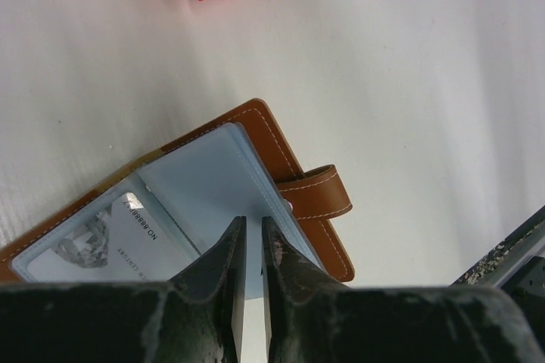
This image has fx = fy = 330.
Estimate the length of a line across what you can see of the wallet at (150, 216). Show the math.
Real span ≈ 14.4 cm
Opposite edges: (15, 240), (341, 183)
Apparent span = √((341 - 15)² + (240 - 183)²) = 331 px
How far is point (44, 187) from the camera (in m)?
0.148
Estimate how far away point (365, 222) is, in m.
0.258
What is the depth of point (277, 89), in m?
0.213
